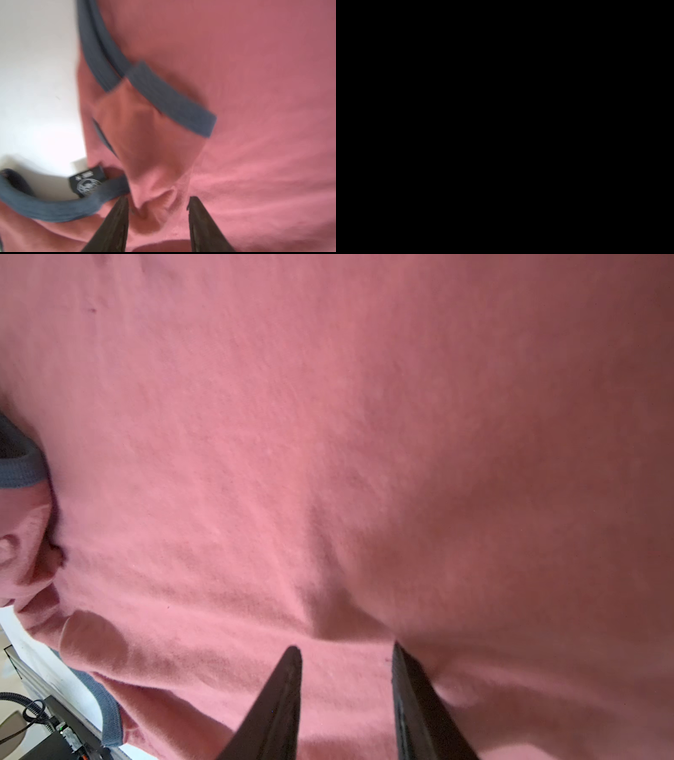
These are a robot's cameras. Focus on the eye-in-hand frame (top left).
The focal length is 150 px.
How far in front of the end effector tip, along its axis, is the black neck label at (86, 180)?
around 44 millimeters
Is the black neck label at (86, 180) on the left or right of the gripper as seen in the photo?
left
